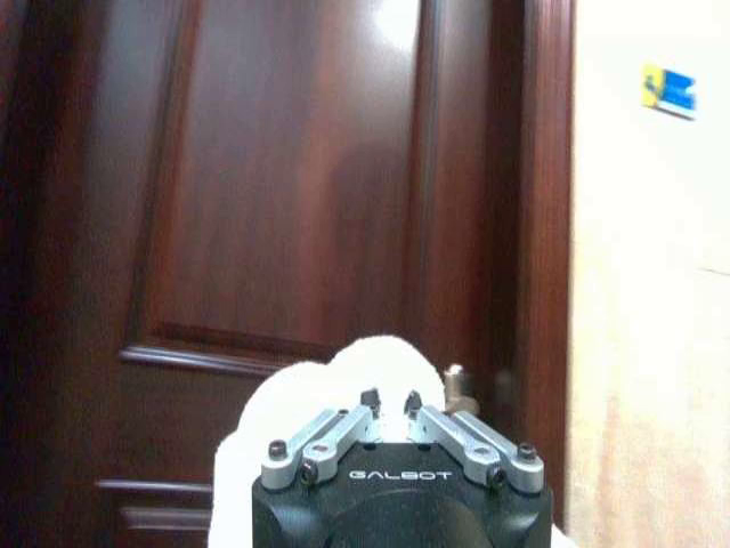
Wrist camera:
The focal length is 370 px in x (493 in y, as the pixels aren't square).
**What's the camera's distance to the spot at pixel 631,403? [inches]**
24.2

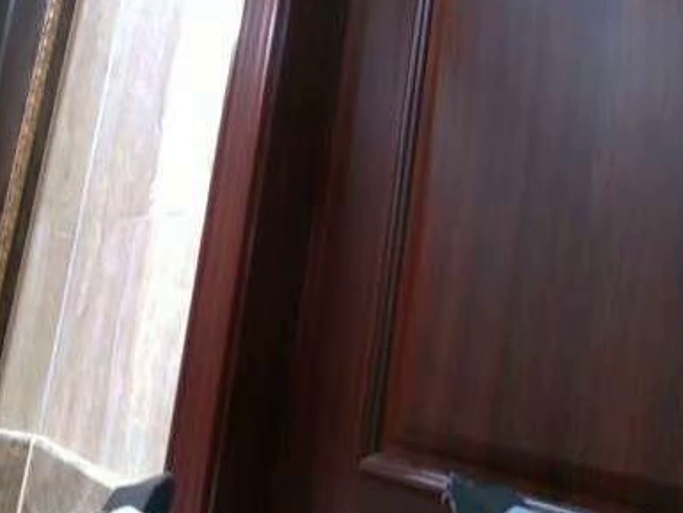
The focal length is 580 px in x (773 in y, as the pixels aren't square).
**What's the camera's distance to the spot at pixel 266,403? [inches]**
26.6

